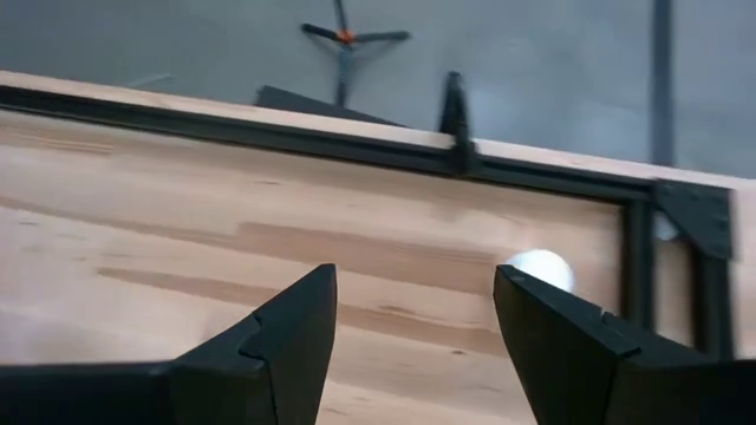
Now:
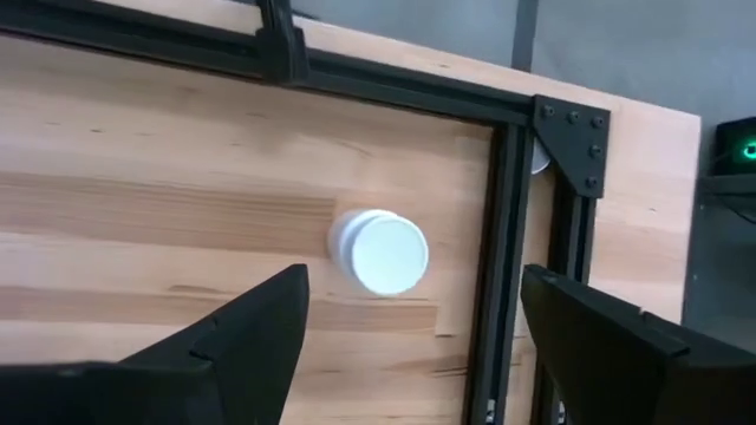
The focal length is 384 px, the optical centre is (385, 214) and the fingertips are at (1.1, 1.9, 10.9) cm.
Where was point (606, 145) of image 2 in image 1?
[731, 217]
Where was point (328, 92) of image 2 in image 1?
[494, 182]
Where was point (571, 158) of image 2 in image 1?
[697, 227]
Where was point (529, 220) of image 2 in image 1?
[666, 280]
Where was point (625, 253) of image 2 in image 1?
out of view
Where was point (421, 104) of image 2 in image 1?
[561, 188]
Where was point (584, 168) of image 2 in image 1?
[711, 235]
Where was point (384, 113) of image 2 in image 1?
[534, 196]
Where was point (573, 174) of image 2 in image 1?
[702, 240]
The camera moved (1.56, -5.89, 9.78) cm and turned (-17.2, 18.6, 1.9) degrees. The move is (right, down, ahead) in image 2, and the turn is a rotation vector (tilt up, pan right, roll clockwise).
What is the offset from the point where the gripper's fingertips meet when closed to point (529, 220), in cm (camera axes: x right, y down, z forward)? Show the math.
Same point in image 1: (666, 280)
Lens distortion: small
Without the rotation = (666, 280) rotated by (17.2, -18.6, -1.9) degrees = (506, 156)
Parallax in y = 156 - 220 = -64 px
Pixels from centre = 156 - 214 = -58 px
Depth = (focal length * move down - pixels from centre * move ahead) / parallax = (384 * (-5.89) - (-58) * 9.78) / (-64) = (-2261.76 - (-567.24)) / (-64) = -1694.52 / (-64) = 26.5 cm
Right of the camera = (x - centre x) * depth / focal length = (529 - 385) * 26.5 / 384 = 9.9 cm
Down from the camera = (y - centre y) * depth / focal length = (220 - 214) * 26.5 / 384 = 0.4 cm
Offset = (right, down, depth) - fingertips = (9.9, 0.4, 26.5) - (1.1, 1.9, 10.9) = (8.8, -1.5, 15.6) cm
If I closed now, would that point be between the fingertips? no
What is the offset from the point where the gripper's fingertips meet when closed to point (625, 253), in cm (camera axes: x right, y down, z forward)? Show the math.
Same point in image 1: out of view, so can't triangulate
Estimated depth: about 30.1 cm
Right of the camera: about 19.0 cm
Down from the camera: about 3.1 cm
Offset = (right, down, depth) - fingertips = (19.0, 3.1, 30.1) - (1.1, 1.9, 10.9) = (17.9, 1.2, 19.2) cm
If I closed now, would that point be between the fingertips? no
